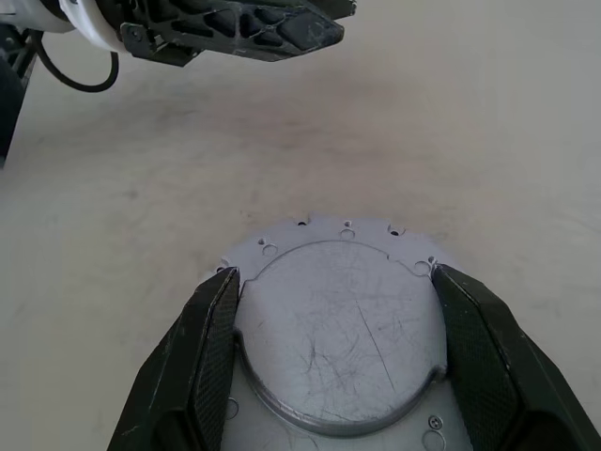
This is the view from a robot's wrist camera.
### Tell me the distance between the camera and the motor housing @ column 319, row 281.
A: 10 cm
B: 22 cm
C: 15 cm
A

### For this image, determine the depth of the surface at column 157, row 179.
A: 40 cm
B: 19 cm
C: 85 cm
B

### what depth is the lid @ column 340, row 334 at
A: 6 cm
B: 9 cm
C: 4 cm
B

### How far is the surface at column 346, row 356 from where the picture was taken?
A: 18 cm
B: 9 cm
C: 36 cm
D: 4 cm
B

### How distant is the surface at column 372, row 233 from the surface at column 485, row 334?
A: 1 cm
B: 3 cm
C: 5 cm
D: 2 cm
C

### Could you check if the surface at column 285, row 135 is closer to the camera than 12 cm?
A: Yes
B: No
B

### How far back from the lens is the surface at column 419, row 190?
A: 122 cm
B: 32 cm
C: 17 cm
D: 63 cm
C

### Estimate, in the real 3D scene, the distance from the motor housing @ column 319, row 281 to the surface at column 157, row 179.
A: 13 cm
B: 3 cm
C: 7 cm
A

